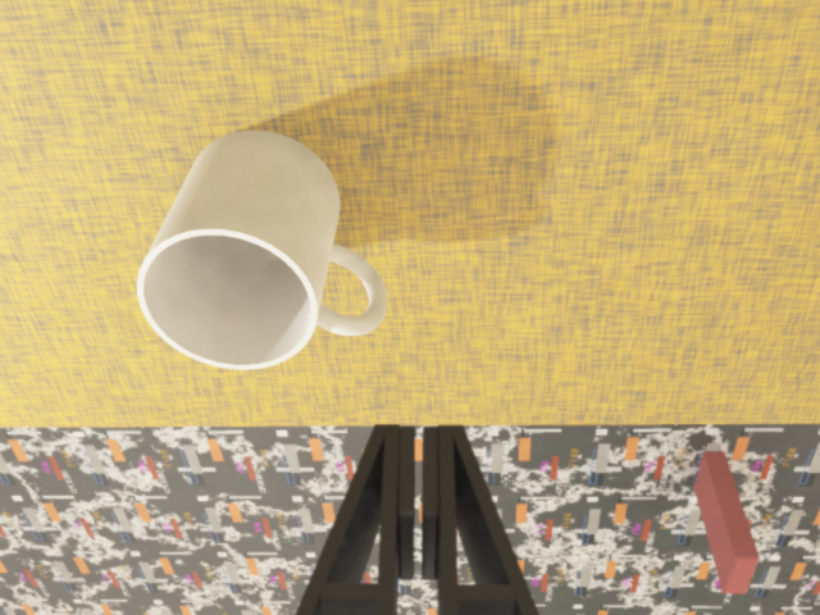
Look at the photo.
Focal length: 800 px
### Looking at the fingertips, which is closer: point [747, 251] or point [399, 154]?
My pick is point [399, 154].

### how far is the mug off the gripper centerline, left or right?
10.0 centimetres left to line up with the mug.

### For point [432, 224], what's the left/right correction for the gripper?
Best guess: 0.7 centimetres right.

